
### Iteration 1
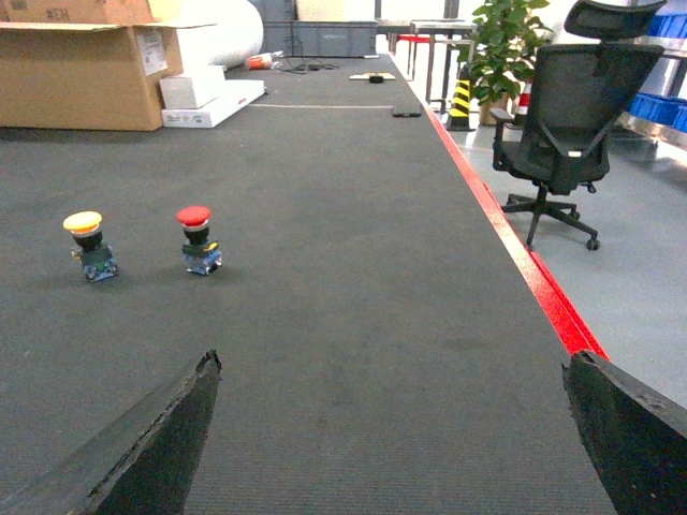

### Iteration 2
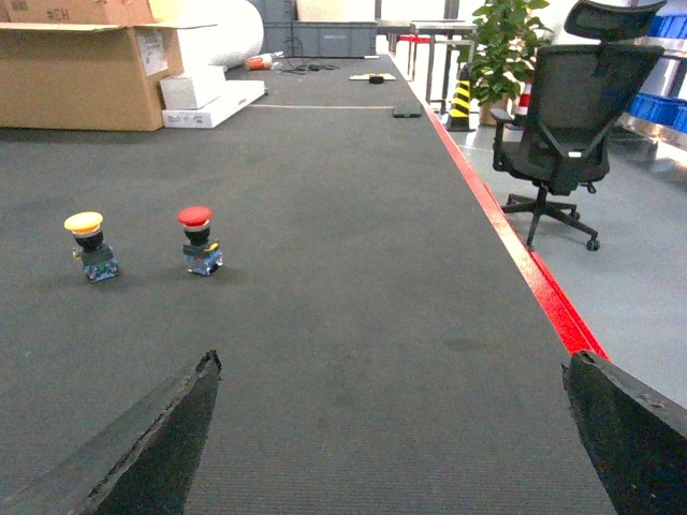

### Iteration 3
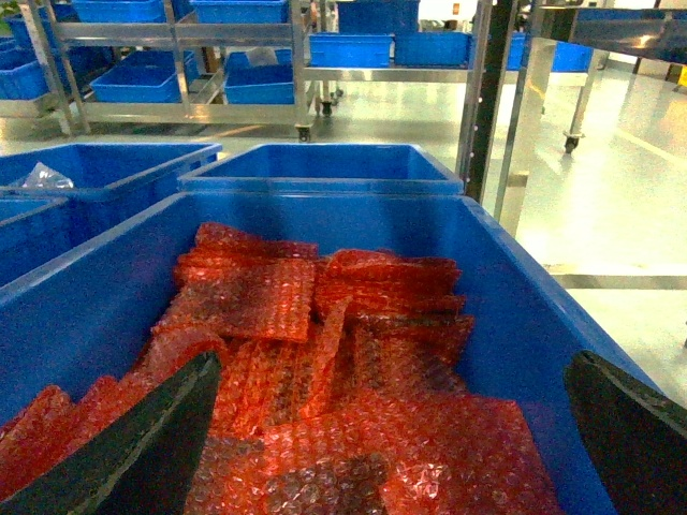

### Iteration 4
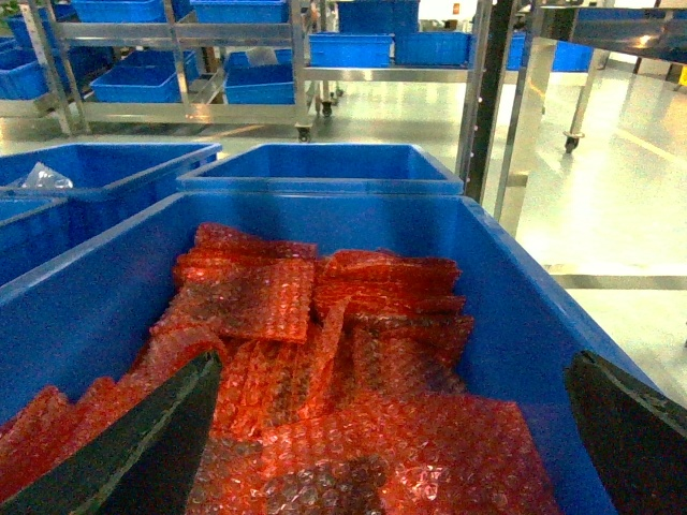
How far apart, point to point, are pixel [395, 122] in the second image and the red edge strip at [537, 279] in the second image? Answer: around 82.2cm
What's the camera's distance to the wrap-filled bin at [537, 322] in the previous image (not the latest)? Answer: around 26.9cm
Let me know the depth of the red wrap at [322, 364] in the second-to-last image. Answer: around 31.9cm
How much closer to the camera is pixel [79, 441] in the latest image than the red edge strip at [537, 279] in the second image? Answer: 31.7cm
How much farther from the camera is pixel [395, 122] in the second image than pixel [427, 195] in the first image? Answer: 45.4cm
